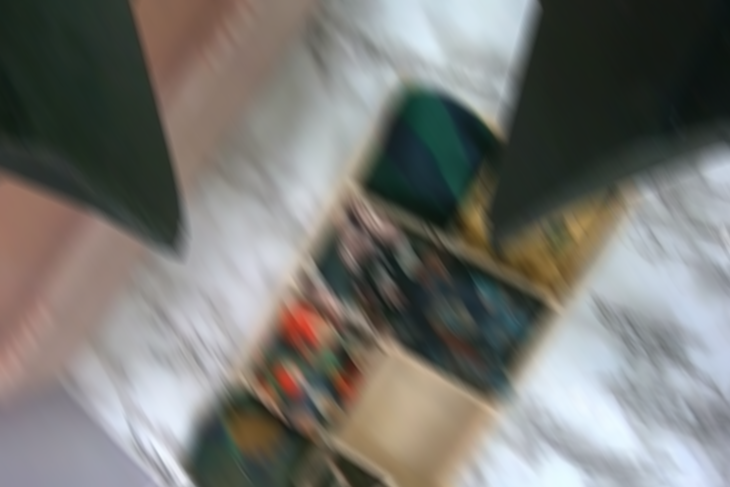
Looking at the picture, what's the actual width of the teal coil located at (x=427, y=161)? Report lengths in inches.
2.5 inches
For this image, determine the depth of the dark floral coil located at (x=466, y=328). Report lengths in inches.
11.6 inches
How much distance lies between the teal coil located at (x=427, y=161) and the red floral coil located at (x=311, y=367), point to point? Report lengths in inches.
5.5 inches
